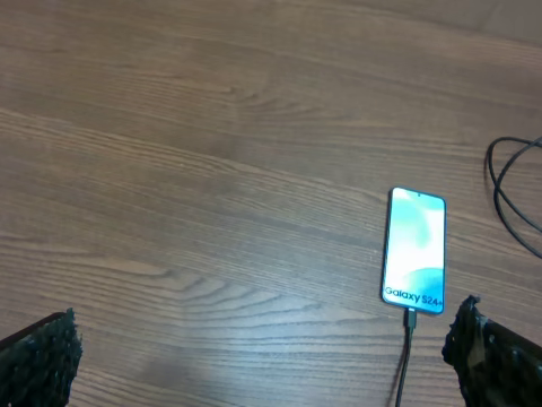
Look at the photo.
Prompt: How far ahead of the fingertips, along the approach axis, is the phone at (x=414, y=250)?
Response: About 12.6in, forward only.

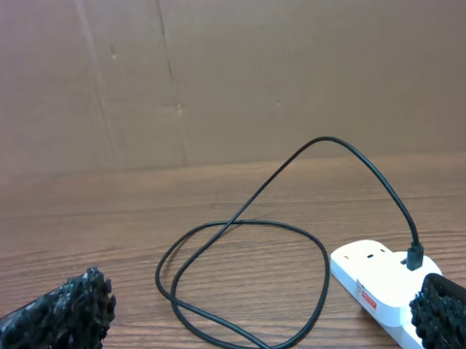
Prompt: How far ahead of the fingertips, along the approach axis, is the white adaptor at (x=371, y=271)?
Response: About 5.6in, forward only.

